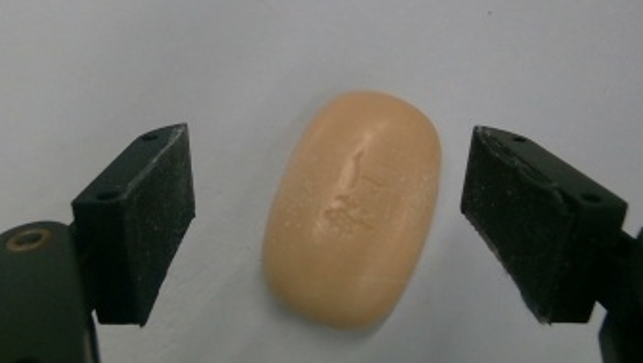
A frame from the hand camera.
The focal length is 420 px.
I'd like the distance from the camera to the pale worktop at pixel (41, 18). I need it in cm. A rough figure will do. 19 centimetres.
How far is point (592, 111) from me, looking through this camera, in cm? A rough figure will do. 19 centimetres.
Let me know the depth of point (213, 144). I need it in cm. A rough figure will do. 18 centimetres.
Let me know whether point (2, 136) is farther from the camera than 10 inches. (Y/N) N.
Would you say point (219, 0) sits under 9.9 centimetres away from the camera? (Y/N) N.
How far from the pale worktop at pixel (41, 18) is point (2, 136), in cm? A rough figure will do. 6 centimetres.
